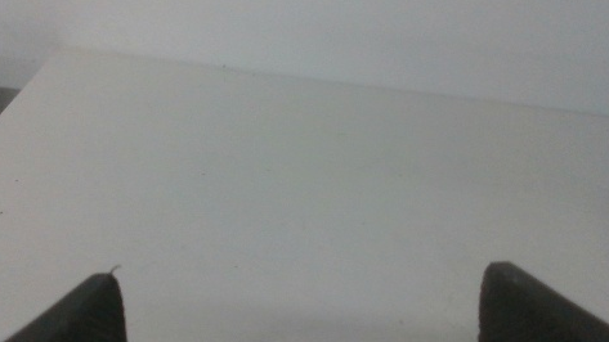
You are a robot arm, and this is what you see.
Q1. Could you work out the distance between the spot at (325, 130) and the spot at (607, 179) (inches)? Number only.
A1. 10.7

Q2. the spot at (39, 49) further from lens than the spot at (337, 318)
Answer yes or no.
A2. Yes.

Q3. In this picture, how far from the camera is the spot at (384, 210) (inches)? Number only.
A3. 18.0

